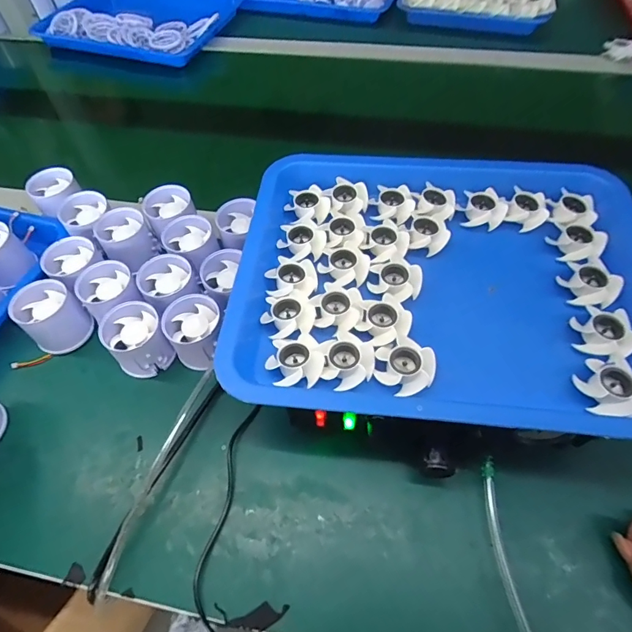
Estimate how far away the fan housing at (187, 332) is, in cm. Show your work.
Edges: (195, 294), (196, 371)
Actual size: about 7.2 cm
Apparent size = sqrt((196 - 195)^2 + (371 - 294)^2) = 77 px
Focal length: about 430 px
Distance from the camera = focal length * actual size / apparent size = 430 * 7.2 / 77 = 40.2 cm
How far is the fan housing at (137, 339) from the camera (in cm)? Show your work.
Edges: (112, 309), (157, 376)
Actual size: about 7.4 cm
Apparent size = sqrt((157 - 112)^2 + (376 - 309)^2) = 81 px
Distance from the camera = focal length * actual size / apparent size = 430 * 7.4 / 81 = 39.3 cm
